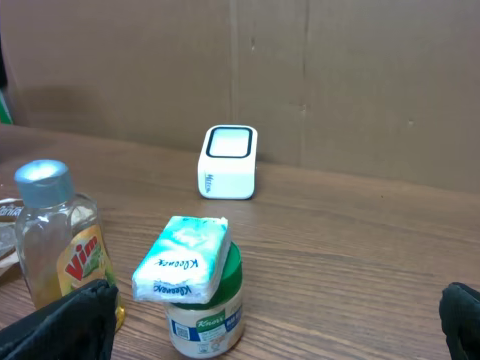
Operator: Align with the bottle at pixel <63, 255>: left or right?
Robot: Left
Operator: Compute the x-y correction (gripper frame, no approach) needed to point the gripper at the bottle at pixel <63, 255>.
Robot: 0.165 m left; 0.079 m down
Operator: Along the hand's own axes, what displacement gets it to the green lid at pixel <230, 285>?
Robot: 0.044 m left; 0.109 m down; 0.122 m forward
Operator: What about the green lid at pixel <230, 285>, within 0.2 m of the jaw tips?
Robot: Yes
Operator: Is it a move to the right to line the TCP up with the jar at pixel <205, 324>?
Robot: No
